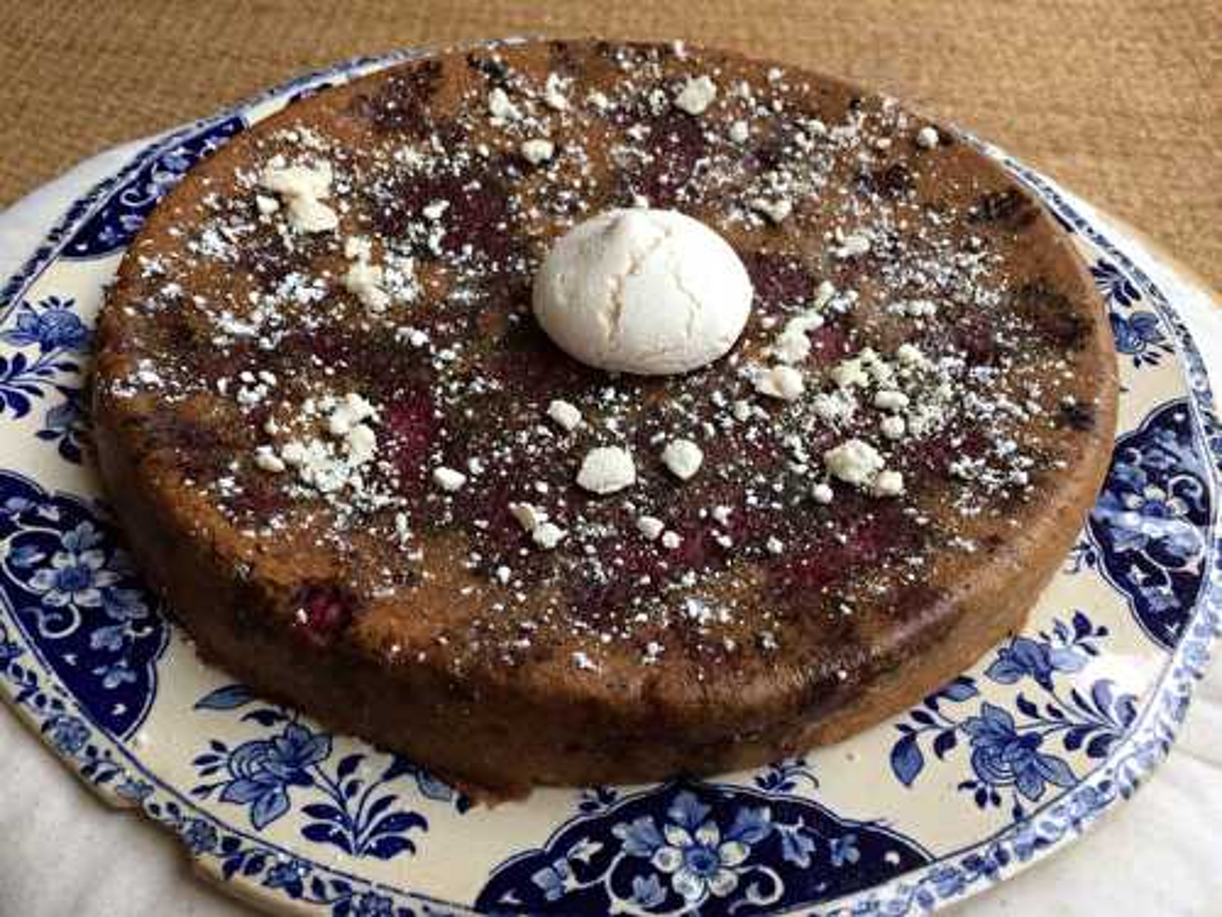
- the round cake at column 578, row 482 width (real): 9.1 in
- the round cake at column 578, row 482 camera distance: 18.8 in
